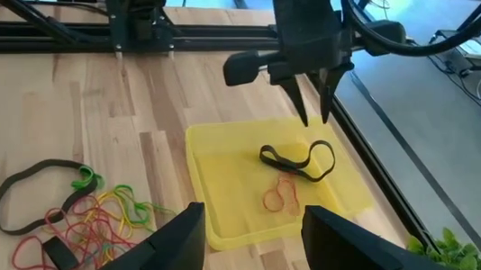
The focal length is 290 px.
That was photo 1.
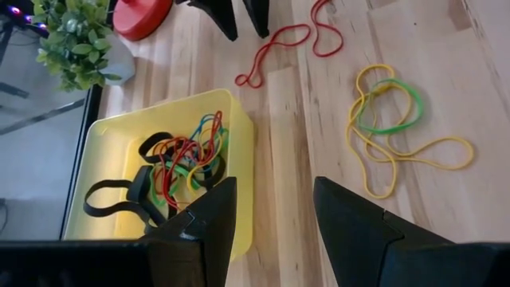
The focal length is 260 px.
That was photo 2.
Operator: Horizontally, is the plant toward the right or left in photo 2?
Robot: left
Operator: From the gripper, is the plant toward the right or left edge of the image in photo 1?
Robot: right
